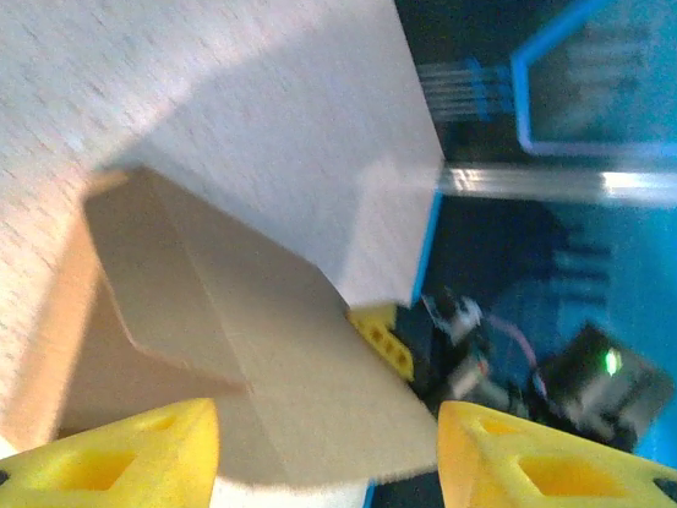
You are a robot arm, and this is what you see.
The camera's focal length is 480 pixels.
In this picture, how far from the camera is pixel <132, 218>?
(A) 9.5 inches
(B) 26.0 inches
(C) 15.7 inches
A

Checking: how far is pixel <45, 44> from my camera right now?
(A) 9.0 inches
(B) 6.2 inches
A

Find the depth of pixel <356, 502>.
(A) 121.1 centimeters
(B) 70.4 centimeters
B

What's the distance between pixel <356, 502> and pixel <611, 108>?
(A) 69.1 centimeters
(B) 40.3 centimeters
A

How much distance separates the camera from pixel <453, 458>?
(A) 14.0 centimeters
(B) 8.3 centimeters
B

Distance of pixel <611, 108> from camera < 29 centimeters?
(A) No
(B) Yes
A

